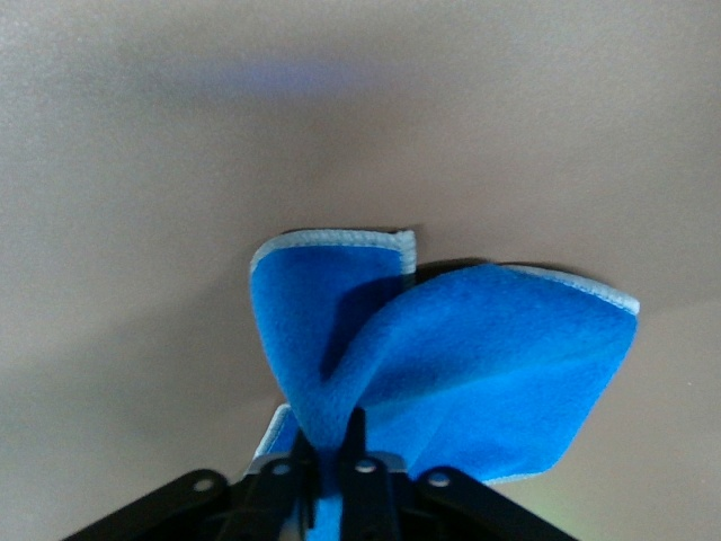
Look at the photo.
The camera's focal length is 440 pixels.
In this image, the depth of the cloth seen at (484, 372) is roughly 16.8 cm.
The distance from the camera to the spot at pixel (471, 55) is 12.3 cm.
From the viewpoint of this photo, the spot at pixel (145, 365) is 18.9 cm away.
